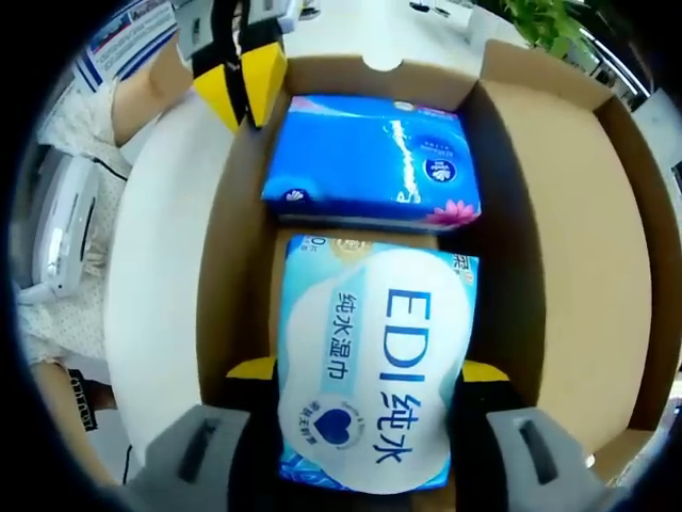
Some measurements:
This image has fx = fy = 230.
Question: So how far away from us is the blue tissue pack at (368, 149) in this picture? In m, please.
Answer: Close to 0.123 m.

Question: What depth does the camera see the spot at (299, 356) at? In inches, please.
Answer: Estimated at 3.1 in.

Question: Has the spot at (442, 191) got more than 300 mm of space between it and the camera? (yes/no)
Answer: No

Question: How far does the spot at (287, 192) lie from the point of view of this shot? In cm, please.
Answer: Approximately 11.8 cm.

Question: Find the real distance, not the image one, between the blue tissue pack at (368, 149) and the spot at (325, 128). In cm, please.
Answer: About 3.3 cm apart.

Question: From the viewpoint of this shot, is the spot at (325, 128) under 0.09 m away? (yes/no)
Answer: No

